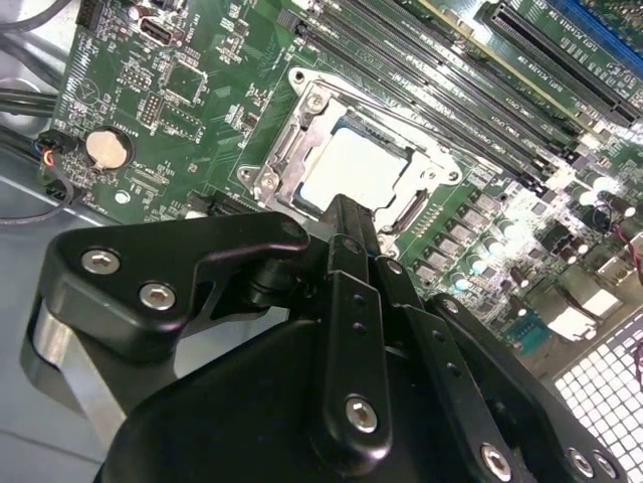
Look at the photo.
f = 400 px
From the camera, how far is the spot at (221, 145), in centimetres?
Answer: The camera is 20.6 centimetres from the spot at (221, 145).
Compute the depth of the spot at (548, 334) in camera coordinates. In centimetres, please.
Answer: 25.0 centimetres, roughly.
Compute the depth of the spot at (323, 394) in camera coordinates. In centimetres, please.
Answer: Maybe 6.4 centimetres.
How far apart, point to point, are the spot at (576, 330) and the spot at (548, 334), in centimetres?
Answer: About 2.6 centimetres apart.
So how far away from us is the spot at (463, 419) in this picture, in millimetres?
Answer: Close to 71 millimetres.
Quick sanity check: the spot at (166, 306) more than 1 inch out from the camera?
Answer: Yes
